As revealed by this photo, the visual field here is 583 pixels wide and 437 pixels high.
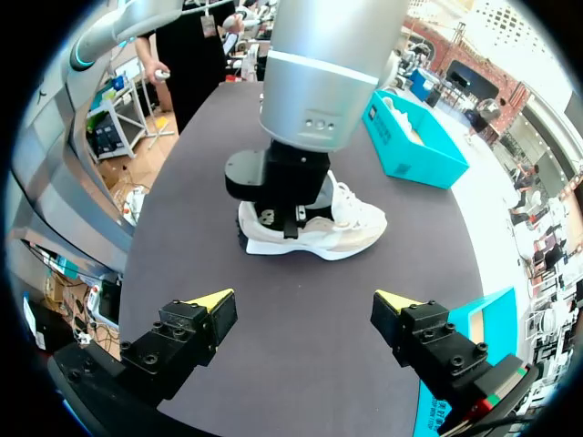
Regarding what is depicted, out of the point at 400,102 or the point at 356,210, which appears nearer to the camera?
the point at 356,210

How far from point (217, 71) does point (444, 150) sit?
110.5 centimetres

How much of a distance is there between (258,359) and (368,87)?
1.264ft

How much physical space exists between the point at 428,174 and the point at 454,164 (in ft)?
0.327

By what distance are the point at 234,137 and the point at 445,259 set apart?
69.3 cm

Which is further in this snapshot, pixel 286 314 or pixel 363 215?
pixel 363 215

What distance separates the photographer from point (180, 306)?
0.229ft

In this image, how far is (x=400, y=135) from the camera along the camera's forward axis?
435 mm

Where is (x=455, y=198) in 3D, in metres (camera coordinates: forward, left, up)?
(0.560, -0.575, 0.098)

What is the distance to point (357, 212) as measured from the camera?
334mm

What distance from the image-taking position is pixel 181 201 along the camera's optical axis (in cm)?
37.0

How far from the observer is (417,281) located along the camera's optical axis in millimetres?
374

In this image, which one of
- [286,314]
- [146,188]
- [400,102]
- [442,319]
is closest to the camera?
[442,319]

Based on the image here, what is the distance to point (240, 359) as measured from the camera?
0.252 m

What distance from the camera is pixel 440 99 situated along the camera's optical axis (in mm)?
3989

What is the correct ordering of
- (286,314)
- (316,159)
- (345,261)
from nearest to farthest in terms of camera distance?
(316,159), (286,314), (345,261)

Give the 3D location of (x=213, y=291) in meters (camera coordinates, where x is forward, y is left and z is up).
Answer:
(0.300, 0.163, -0.122)

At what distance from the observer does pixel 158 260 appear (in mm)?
298

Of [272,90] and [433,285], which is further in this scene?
[433,285]

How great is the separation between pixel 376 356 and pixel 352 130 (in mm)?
376

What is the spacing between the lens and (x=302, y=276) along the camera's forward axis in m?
0.344

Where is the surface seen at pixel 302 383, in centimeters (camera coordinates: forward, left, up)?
(24.7, 0.4, -27.7)

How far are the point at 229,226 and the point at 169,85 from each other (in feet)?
2.953
